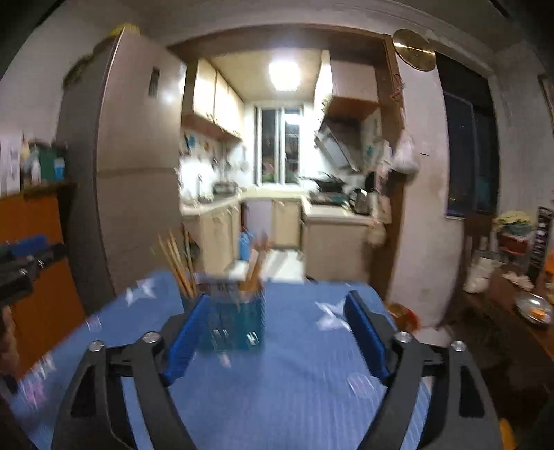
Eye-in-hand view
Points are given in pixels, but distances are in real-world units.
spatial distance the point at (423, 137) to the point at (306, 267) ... 124 centimetres
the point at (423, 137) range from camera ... 97 centimetres
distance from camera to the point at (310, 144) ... 312 centimetres
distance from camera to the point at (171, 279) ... 66 centimetres
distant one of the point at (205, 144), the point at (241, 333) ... the point at (205, 144)
